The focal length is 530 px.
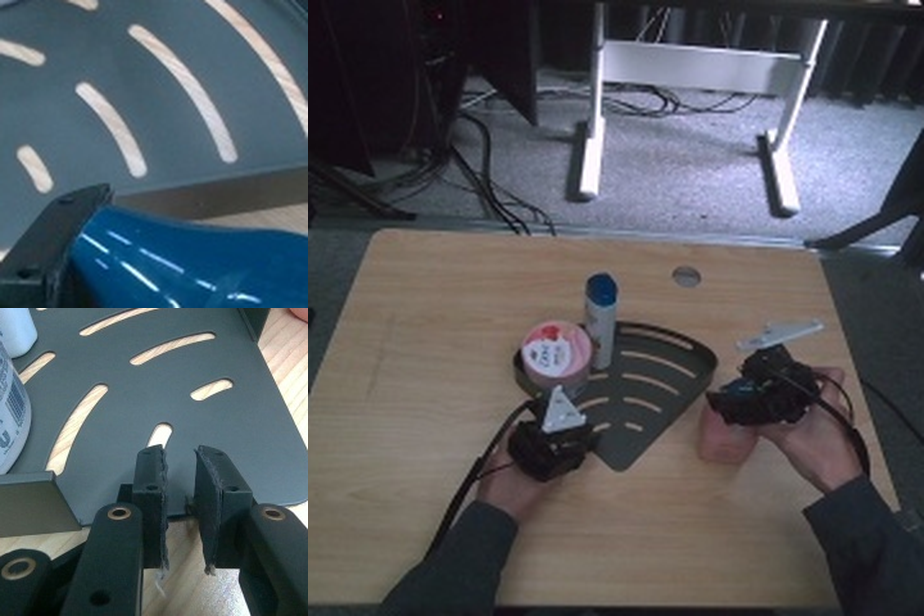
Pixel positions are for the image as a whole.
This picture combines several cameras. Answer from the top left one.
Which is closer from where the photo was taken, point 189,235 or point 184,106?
point 189,235

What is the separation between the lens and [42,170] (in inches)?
9.36

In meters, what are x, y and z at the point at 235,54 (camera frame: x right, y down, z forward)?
(0.040, -0.047, 0.258)

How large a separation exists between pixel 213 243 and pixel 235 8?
0.209m

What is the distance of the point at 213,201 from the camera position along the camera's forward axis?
0.677ft

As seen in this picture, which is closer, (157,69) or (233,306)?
(233,306)

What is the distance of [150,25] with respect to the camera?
268mm

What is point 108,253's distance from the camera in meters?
0.082

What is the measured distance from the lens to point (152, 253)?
0.265 feet

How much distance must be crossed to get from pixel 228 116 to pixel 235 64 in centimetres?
2.8

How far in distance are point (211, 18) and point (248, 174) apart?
0.108 meters

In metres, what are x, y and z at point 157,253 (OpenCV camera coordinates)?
(0.001, 0.015, 0.081)

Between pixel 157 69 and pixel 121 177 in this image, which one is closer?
pixel 121 177

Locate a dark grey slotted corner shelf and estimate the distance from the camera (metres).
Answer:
(223, 155), 0.235 metres

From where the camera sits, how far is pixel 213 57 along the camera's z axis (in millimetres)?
258

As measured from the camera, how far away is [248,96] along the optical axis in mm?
248

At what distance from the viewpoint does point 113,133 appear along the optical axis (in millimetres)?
244

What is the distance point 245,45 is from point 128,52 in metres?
0.057
